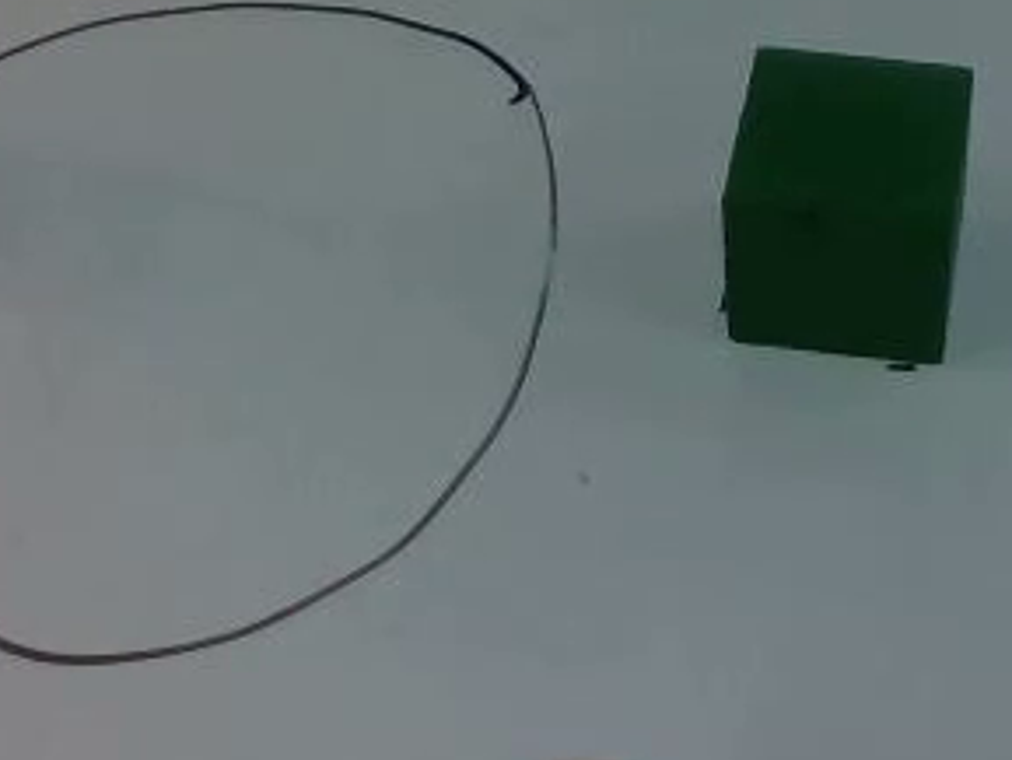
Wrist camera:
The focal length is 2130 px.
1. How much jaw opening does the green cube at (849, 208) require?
~50 mm.
